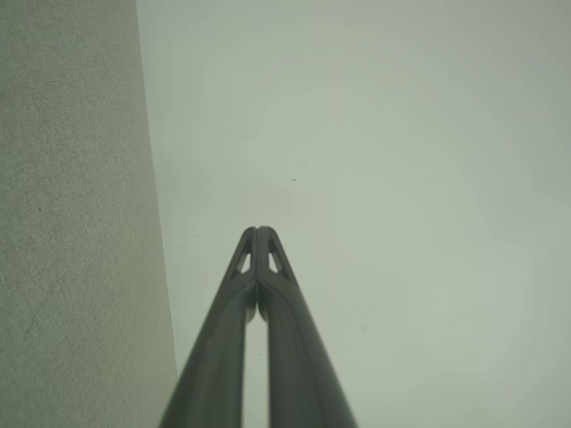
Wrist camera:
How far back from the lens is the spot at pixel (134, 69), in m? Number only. 0.264
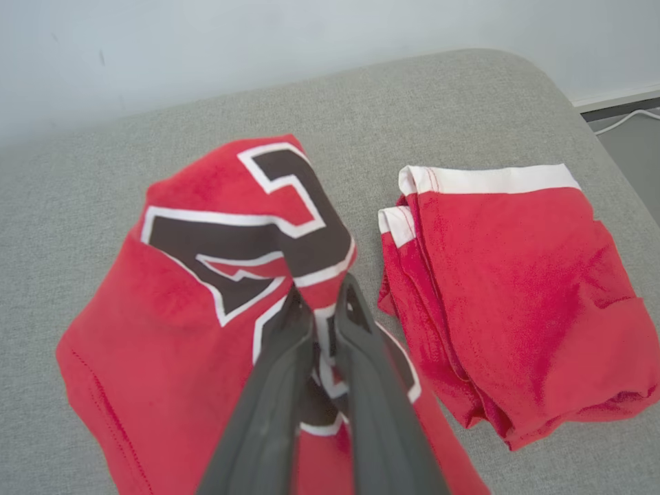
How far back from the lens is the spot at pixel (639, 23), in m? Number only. 0.489
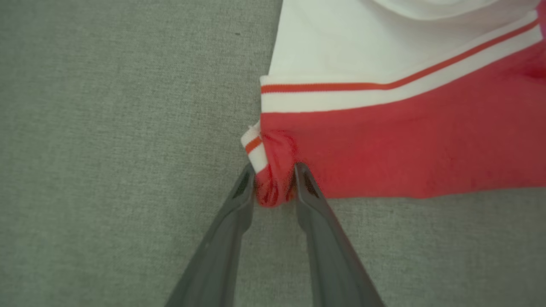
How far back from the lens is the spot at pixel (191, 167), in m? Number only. 0.103
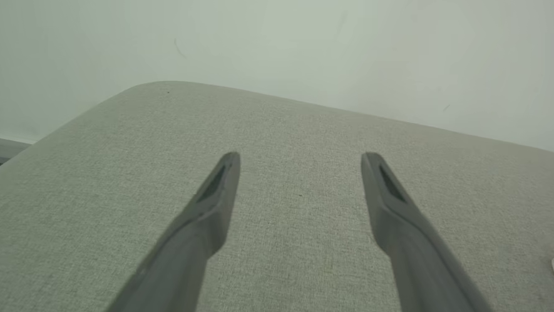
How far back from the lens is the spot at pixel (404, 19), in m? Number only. 0.531
